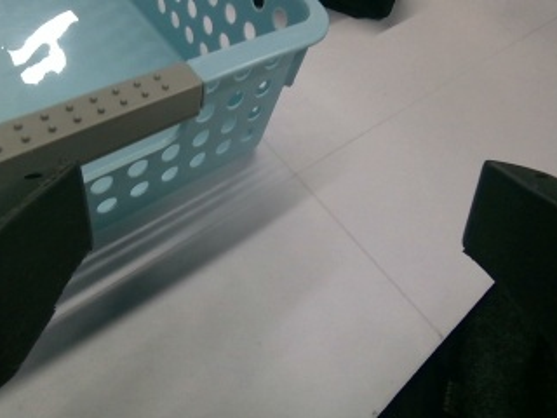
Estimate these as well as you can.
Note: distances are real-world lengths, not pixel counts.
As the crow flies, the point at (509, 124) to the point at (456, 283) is 15 centimeters.
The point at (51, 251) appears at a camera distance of 7 centimeters.
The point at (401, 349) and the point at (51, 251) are 15 centimeters apart.
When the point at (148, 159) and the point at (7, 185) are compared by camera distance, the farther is the point at (148, 159).
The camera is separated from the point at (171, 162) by 16 centimeters.
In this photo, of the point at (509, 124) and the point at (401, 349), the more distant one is the point at (509, 124).
